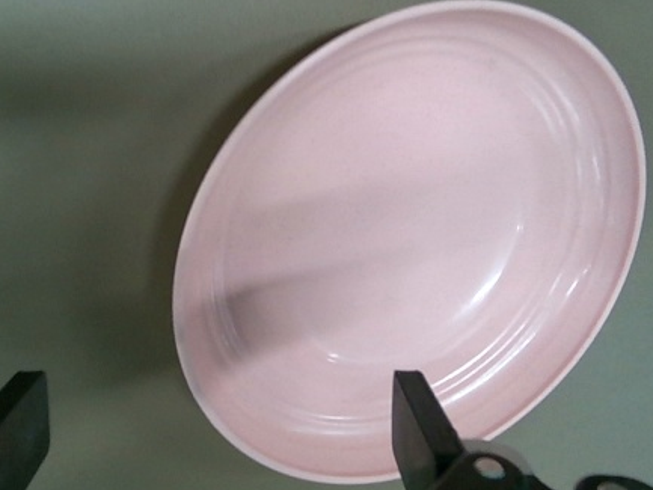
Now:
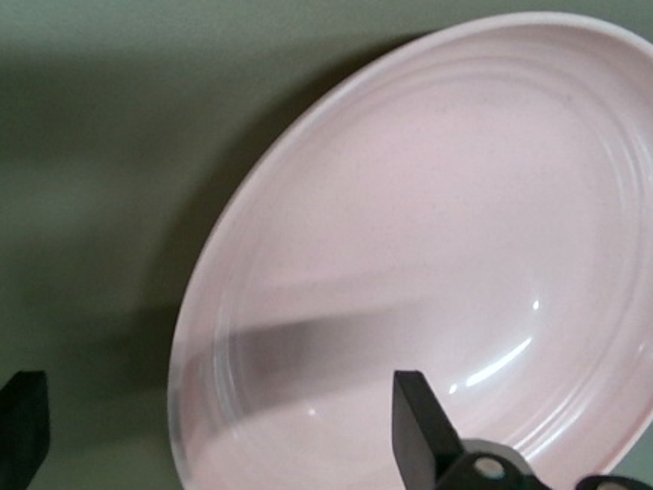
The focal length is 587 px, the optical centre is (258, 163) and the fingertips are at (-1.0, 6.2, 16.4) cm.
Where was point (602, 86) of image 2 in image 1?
[520, 50]
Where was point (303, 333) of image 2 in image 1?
[291, 285]
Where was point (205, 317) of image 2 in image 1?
[200, 276]
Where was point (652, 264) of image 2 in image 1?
[589, 194]
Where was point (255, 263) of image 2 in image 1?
[237, 225]
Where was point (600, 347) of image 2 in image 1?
[555, 270]
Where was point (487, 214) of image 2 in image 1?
[436, 168]
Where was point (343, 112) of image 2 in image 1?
[290, 99]
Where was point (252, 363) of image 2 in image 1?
[249, 310]
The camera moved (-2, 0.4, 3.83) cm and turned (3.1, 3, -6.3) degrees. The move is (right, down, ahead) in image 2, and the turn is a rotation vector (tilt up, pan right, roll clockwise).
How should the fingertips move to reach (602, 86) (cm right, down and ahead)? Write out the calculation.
Same point in image 1: (520, 50)
Lens distortion: small
With the camera's turn undone = (520, 50) rotated by (-3.1, -3, 6.3) degrees = (491, 111)
Shift in x = 491 - 602 = -111 px
Pixels from centre = 491 - 258 = 233 px
Depth = (focal length * move right - pixels from centre * move ahead) / shift = (587 * (-2) - 233 * 3.83) / (-111) = (-1174 - 892.39) / (-111) = -2066.39 / (-111) = 18.6 cm
Right of the camera = (x - centre x) * depth / focal length = (602 - 258) * 18.6 / 587 = 10.9 cm
Down from the camera = (y - centre y) * depth / focal length = (86 - 163) * 18.6 / 587 = -2.4 cm
Offset = (right, down, depth) - fingertips = (10.9, -2.4, 18.6) - (-1.0, 6.2, 16.4) = (11.9, -8.6, 2.2) cm
If I closed now, would that point be between the fingertips? no
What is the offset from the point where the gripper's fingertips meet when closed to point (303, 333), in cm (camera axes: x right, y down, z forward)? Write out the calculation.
Same point in image 1: (291, 285)
Lens distortion: small
With the camera's turn undone = (291, 285) rotated by (-3.1, -3, 6.3) degrees = (245, 320)
Shift in x = 245 - 303 = -58 px
Pixels from centre = 245 - 258 = -13 px
Depth = (focal length * move right - pixels from centre * move ahead) / shift = (587 * (-2) - (-13) * 3.83) / (-58) = (-1174 - (-49.79)) / (-58) = -1124.21 / (-58) = 19.4 cm
Right of the camera = (x - centre x) * depth / focal length = (303 - 258) * 19.4 / 587 = 1.5 cm
Down from the camera = (y - centre y) * depth / focal length = (333 - 163) * 19.4 / 587 = 5.6 cm
Offset = (right, down, depth) - fingertips = (1.5, 5.6, 19.4) - (-1.0, 6.2, 16.4) = (2.5, -0.6, 3.0) cm
If I closed now, would that point be between the fingertips? no
